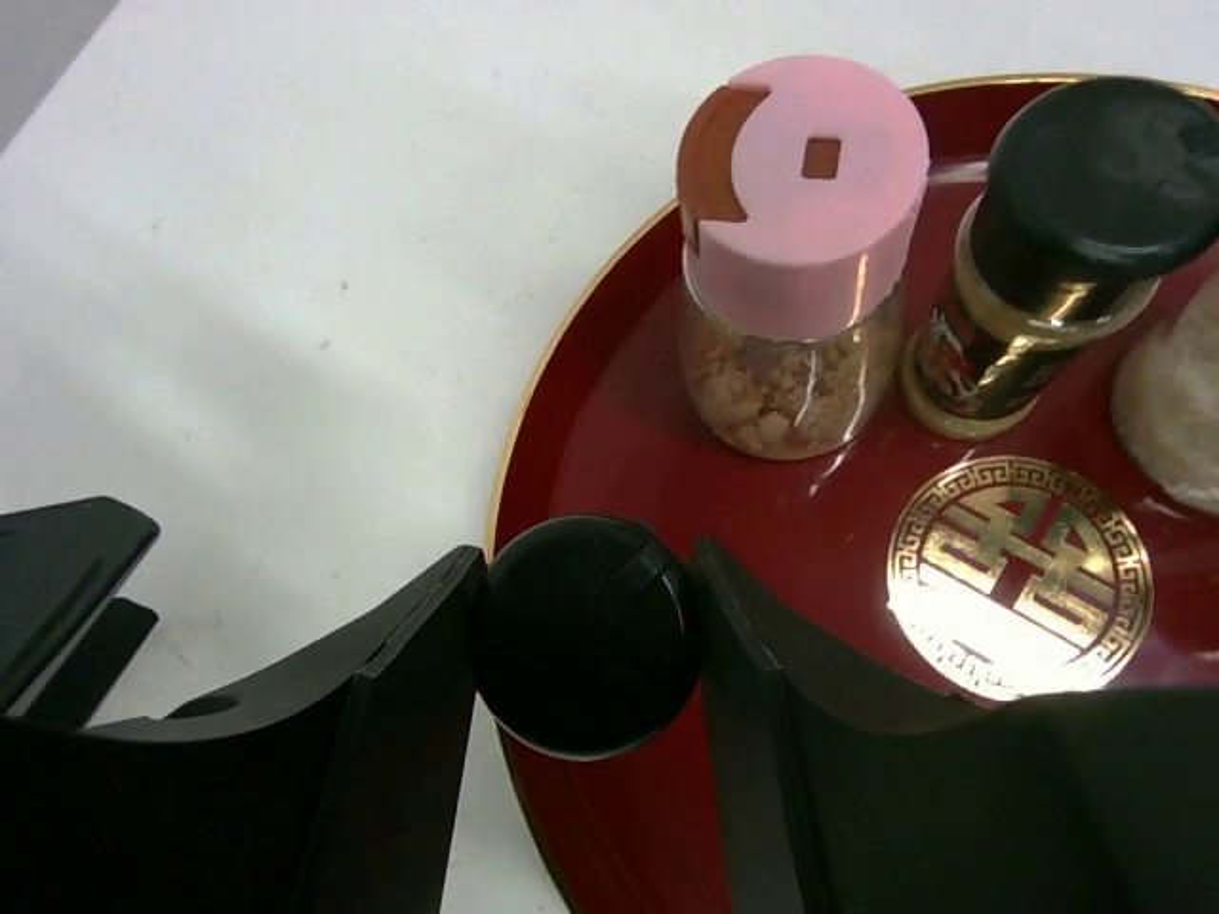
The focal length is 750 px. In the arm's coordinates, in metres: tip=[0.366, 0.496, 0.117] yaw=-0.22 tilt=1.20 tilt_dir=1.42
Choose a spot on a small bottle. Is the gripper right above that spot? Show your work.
Small bottle: at (802, 157)
Where the gripper would land: (587, 560)
Gap right in the picture ≈ 0.047 m
Gap up in the picture ≈ 0.068 m
Picture right, in the arm's axes = (cos(yaw), sin(yaw)) = (cos(-0.22), sin(-0.22)) = (0.976, -0.218)
Picture up, in the arm's axes = (-sin(yaw), cos(yaw)) = (0.218, 0.976)
Move = gap right × picture right + gap up × picture up = 0.047 × (0.976, -0.218) + 0.068 × (0.218, 0.976) = (0.061, 0.056) m
Goal = tip + move = (0.366, 0.496) + (0.061, 0.056) = (0.427, 0.552) m
Distance to move = √(0.061² + 0.056²) = 0.083 m
Lined up (within 0.02 m)? 0.083 ≥ 0.02, so no
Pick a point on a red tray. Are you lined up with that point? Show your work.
Red tray: at (612, 438)
Where the gripper would land: (587, 560)
Gap right in the picture ≈ -0.010 m (as if seen from straight overhead; perspective puts the point's pixel right of the landing spot)
Gap up in the picture ≈ 0.056 m
Picture right, in the arm's axes = (cos(yaw), sin(yaw)) = (cos(-0.22), sin(-0.22)) = (0.976, -0.218)
Picture up, in the arm's axes = (-sin(yaw), cos(yaw)) = (0.218, 0.976)
Move = gap right × picture right + gap up × picture up = -0.010 × (0.976, -0.218) + 0.056 × (0.218, 0.976) = (0.002, 0.057) m
Goal = tip + move = (0.366, 0.496) + (0.002, 0.057) = (0.368, 0.553) m
Distance to move = √(0.002² + 0.057²) = 0.057 m
Lined up (within 0.02 m)? 0.057 ≥ 0.02, so no
